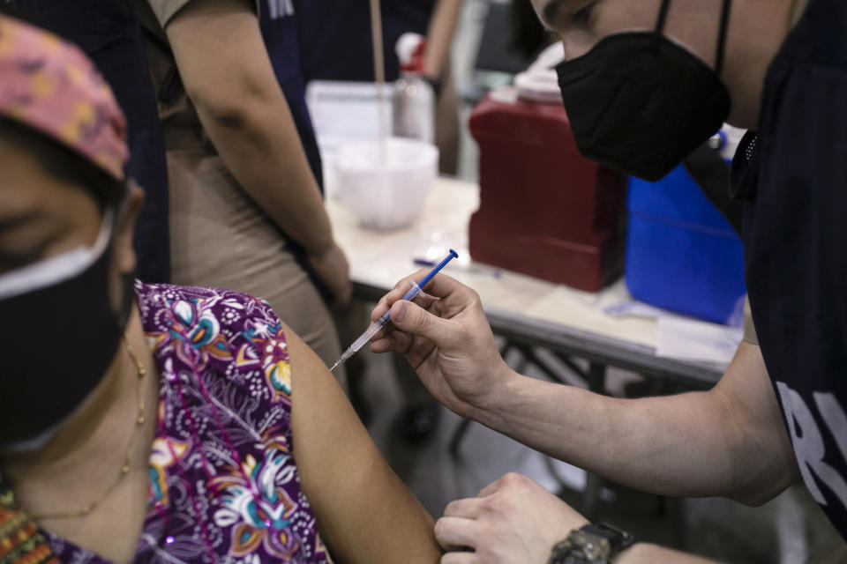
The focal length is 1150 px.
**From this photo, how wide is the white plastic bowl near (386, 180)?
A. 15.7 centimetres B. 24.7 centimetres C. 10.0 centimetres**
A. 15.7 centimetres

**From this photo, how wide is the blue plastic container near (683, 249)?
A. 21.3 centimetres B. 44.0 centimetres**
A. 21.3 centimetres

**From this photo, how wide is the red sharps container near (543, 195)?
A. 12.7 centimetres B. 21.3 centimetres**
B. 21.3 centimetres

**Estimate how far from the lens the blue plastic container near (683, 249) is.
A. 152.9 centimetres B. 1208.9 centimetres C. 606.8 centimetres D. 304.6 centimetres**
A. 152.9 centimetres

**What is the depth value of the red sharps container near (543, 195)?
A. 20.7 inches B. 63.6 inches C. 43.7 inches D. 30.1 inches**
B. 63.6 inches

